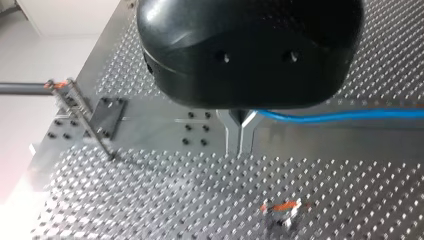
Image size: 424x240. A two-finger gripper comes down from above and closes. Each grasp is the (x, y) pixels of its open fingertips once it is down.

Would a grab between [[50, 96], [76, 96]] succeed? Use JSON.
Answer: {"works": true}

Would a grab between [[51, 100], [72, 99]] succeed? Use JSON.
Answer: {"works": true}

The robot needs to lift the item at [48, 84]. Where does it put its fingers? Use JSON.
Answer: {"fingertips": [[48, 106], [78, 91]]}

